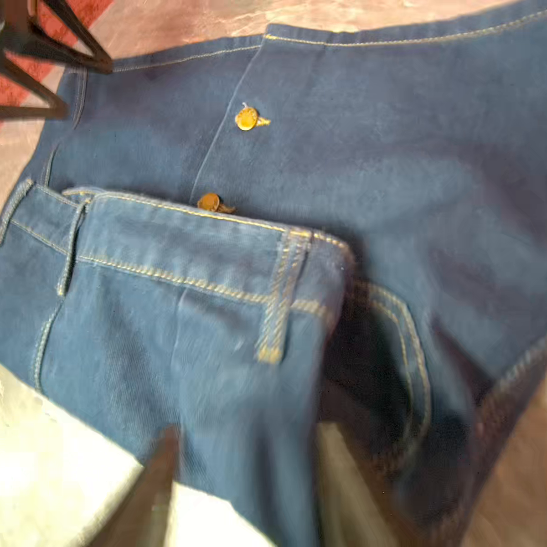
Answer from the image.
[request] To touch the waistband @ [275, 266] and then the denim @ [436, 187], should the gripper travel to the right or left?
[reply] right
[request] On the horizontal interval spanning the centers of the denim @ [436, 187] and the waistband @ [275, 266], which end, right or left, is the denim @ [436, 187] at?
[reply] right
